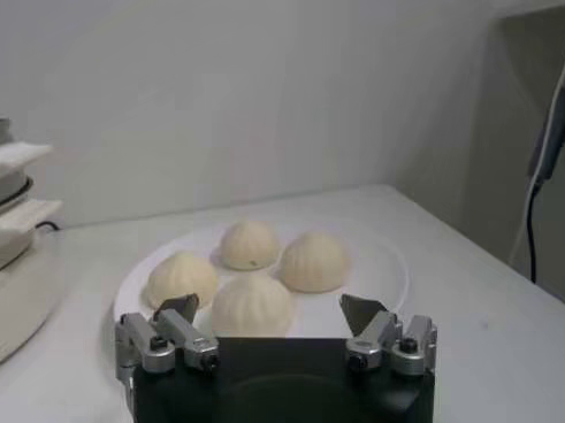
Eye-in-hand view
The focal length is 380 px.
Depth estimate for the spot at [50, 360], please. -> 0.352 m
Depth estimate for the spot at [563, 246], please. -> 0.889 m
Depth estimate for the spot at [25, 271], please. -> 0.376 m
